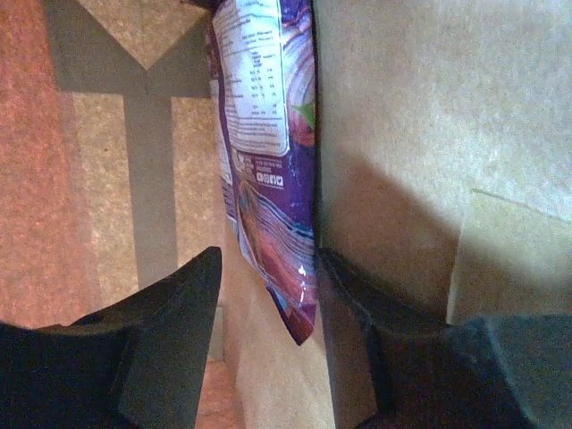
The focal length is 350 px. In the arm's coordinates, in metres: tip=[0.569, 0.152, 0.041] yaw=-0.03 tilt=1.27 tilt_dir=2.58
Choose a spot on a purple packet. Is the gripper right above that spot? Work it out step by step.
Purple packet: at (268, 134)
Where the gripper would land: (283, 255)
Gap right in the picture: about -0.009 m
Gap up in the picture: about 0.051 m
Picture right, in the arm's axes = (cos(yaw), sin(yaw)) = (cos(-0.03), sin(-0.03)) = (1.000, -0.030)
Picture up, in the arm's axes = (-sin(yaw), cos(yaw)) = (0.030, 1.000)
Move = gap right * picture right + gap up * picture up = -0.009 * (1.000, -0.030) + 0.051 * (0.030, 1.000) = (-0.007, 0.051) m
New position = tip + move = (0.569, 0.152) + (-0.007, 0.051) = (0.562, 0.203) m
Distance to move = sqrt((-0.007)^2 + 0.051^2) = 0.051 m
Lined up (within 0.02 m)? 0.051 >= 0.02, so no
